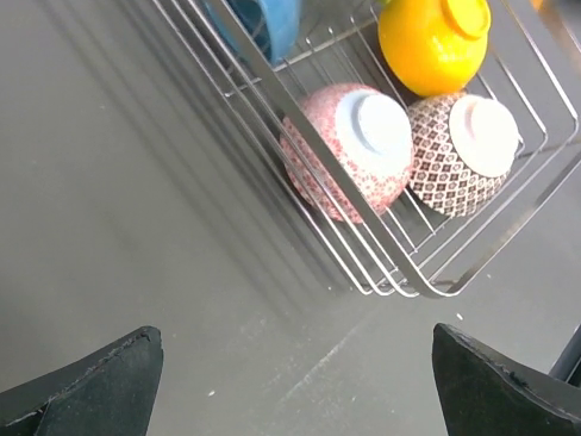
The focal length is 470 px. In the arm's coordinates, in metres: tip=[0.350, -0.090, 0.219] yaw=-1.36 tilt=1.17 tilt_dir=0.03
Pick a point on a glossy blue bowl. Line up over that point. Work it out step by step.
Glossy blue bowl: pixel (268, 14)
Going straight down, the gripper lands at: (187, 372)
Error right in the image ≈ 0.024 m
Error up in the image ≈ 0.235 m
Image right, in the arm's axes = (cos(yaw), sin(yaw)) = (cos(-1.36), sin(-1.36)) = (0.209, -0.978)
Image up, in the arm's axes = (-sin(yaw), cos(yaw)) = (0.978, 0.209)
Move = error right × image right + error up × image up = 0.024 × (0.209, -0.978) + 0.235 × (0.978, 0.209) = (0.235, 0.026) m
New position = tip + move = (0.350, -0.090) + (0.235, 0.026) = (0.585, -0.064) m
Distance to move = √(0.235² + 0.026²) = 0.236 m
Already lined up (within 0.02 m)? 0.236 ≥ 0.02, so no
